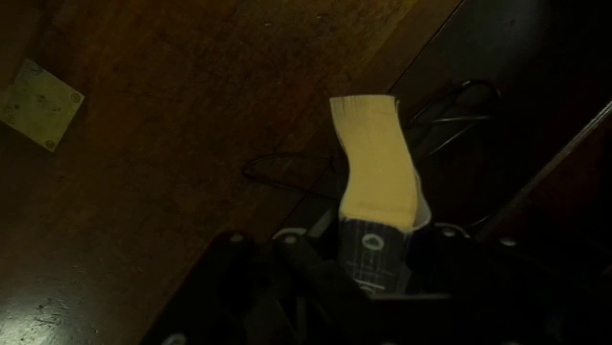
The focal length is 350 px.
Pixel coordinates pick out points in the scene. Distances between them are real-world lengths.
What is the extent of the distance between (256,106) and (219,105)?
42 mm

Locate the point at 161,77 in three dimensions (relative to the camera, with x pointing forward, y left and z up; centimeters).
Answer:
(38.1, 15.9, 10.5)

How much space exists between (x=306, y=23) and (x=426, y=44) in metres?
0.135

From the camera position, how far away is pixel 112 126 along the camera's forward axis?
0.393m

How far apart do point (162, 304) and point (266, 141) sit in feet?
0.873

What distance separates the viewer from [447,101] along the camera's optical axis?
0.406 m

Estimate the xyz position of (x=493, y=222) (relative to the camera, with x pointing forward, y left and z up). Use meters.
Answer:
(0.456, -0.240, -0.062)

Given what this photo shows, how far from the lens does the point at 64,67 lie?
371 mm

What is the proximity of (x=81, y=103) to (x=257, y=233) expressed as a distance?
24.7 cm

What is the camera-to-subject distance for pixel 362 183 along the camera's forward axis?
14.1cm

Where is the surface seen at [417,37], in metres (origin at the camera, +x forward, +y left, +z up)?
(0.385, -0.120, 0.150)

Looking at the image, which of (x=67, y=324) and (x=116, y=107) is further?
(x=67, y=324)

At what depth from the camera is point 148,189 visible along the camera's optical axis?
419 mm

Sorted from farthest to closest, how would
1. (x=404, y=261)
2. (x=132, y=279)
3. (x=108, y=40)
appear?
(x=132, y=279), (x=108, y=40), (x=404, y=261)

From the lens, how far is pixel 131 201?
1.386 feet

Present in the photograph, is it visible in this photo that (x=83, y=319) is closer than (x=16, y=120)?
No

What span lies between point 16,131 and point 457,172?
51.3 centimetres

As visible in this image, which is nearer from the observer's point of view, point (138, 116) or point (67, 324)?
point (138, 116)

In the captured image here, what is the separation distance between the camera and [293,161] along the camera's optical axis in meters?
0.420

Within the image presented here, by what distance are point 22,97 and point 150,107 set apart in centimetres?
13.4

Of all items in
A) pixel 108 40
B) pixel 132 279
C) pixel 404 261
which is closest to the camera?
pixel 404 261

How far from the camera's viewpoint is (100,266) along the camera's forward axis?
448mm

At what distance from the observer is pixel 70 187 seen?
1.353ft
